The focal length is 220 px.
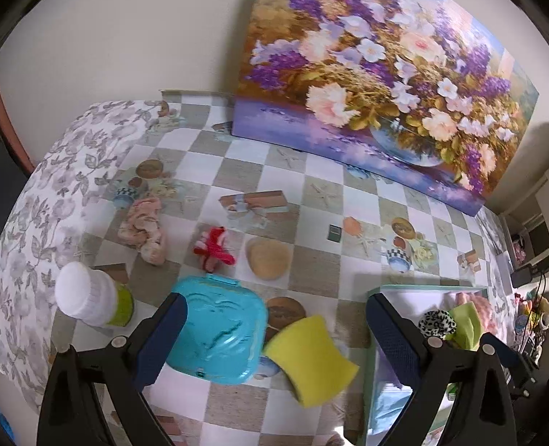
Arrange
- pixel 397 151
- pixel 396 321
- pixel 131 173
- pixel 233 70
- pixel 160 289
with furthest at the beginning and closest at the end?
pixel 233 70 > pixel 397 151 > pixel 131 173 > pixel 160 289 > pixel 396 321

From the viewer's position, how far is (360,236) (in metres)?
0.31

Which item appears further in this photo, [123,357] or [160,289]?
[160,289]

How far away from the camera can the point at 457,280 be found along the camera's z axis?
0.978 feet

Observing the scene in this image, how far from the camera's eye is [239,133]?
0.36 m

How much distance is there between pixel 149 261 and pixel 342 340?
25.3 cm

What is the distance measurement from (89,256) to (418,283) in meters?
0.49

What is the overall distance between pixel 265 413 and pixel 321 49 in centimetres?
48.0

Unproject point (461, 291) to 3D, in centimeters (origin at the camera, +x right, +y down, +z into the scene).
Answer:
(33.5, 11.7, 27.7)

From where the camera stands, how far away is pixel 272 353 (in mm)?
195

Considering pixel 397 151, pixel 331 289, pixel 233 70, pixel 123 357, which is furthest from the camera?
pixel 233 70

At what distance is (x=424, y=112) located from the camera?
0.908ft

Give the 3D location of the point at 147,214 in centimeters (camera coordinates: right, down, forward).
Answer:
(-15.4, -1.2, 24.0)

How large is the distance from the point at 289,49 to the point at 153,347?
1.202 feet

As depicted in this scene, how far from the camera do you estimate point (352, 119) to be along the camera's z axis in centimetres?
31.8

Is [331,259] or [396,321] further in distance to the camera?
[331,259]

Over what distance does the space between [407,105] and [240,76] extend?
272 mm

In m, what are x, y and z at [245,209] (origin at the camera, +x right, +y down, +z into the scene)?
(-0.040, -0.019, 0.304)

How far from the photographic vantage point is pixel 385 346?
83mm

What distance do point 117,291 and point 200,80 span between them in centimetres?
43.3

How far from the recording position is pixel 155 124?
1.212 feet

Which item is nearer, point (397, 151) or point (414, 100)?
point (414, 100)

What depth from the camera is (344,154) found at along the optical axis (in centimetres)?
36.4
